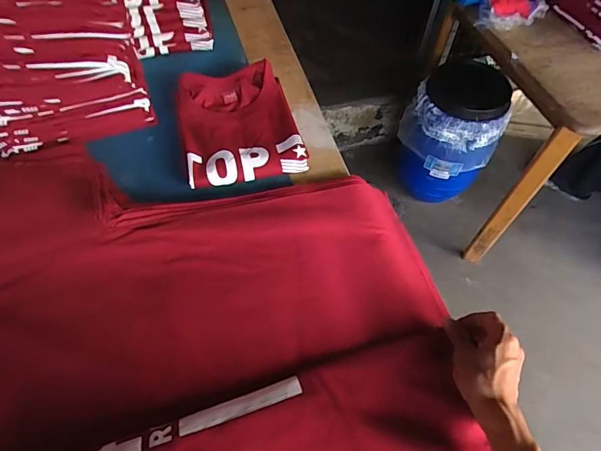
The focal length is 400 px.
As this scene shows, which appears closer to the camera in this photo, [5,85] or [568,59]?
[5,85]

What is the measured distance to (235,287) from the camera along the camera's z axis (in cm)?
49.6

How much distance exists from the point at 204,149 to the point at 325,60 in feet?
4.346

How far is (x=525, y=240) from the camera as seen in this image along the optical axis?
1.557 metres

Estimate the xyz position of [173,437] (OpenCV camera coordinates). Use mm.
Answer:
(-125, 210, 398)

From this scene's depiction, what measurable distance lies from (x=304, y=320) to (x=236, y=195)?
0.228m

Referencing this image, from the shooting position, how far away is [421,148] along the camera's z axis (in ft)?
4.688

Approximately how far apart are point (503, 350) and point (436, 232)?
133.9cm

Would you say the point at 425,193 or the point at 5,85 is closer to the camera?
the point at 5,85

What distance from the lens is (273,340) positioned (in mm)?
469

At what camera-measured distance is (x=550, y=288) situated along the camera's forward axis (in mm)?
1483

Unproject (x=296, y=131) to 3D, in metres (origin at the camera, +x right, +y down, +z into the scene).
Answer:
(-0.007, -0.154, 0.662)

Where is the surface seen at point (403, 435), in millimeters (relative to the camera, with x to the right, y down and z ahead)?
(104, 212, 407)

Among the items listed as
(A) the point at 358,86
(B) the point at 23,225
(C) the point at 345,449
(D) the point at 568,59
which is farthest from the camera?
(A) the point at 358,86

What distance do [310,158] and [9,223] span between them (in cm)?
42.7

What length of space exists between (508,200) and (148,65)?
107.2 centimetres

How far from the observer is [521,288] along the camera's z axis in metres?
1.480

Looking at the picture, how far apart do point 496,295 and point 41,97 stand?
1.466 metres

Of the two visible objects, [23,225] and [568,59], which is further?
[568,59]

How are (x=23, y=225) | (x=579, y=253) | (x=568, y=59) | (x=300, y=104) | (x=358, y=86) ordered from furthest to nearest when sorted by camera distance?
(x=358, y=86) > (x=579, y=253) > (x=568, y=59) > (x=300, y=104) > (x=23, y=225)

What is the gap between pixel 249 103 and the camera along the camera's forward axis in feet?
2.261

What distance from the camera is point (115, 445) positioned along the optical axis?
0.395 metres

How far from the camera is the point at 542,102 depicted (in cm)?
100.6
